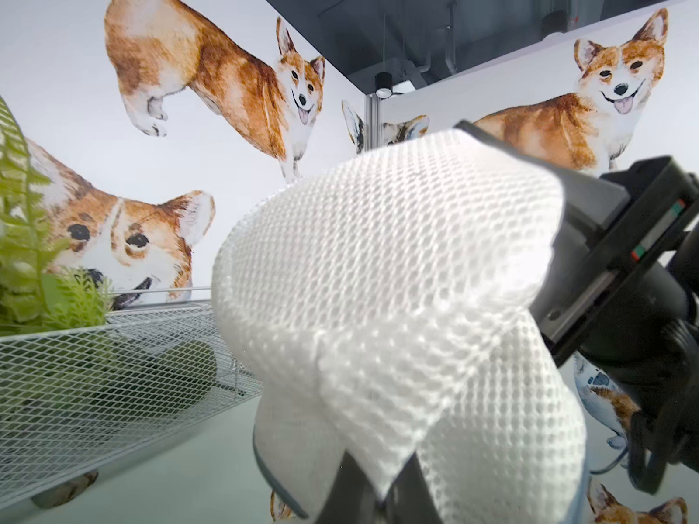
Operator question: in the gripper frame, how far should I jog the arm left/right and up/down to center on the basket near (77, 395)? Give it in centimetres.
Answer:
22.7 cm to the left, then 9.8 cm down
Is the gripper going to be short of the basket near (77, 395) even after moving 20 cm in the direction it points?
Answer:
no
